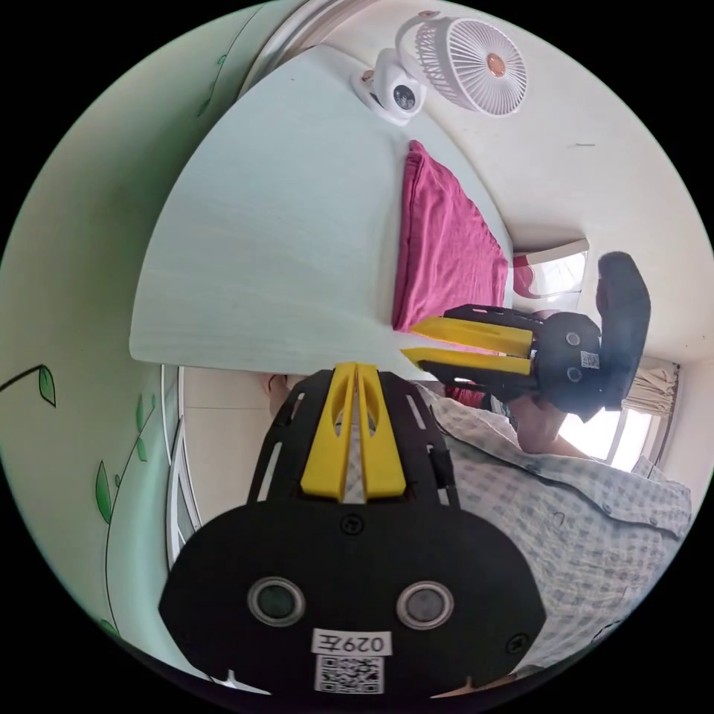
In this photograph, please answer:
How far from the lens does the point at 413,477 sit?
0.064 m

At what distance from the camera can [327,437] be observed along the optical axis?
0.077 m

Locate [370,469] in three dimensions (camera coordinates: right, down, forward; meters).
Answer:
(0.004, 0.036, 0.067)

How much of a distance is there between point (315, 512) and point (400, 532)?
2.4cm

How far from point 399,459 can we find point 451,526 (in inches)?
1.18

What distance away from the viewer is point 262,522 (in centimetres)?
4.4

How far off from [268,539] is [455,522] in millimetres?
51

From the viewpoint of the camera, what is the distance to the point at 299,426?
80 mm

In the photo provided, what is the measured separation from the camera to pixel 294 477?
2.48 inches

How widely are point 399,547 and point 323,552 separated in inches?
0.76

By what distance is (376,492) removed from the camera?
0.199ft

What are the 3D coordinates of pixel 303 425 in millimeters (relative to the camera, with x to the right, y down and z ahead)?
(-23, 24, 80)

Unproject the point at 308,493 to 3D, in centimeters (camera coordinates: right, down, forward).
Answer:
(-1.7, 4.2, 6.0)

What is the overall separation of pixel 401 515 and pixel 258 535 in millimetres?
40

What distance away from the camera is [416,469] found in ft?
0.218

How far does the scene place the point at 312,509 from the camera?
0.162ft

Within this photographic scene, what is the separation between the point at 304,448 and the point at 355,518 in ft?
0.108

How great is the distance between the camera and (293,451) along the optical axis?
0.071m
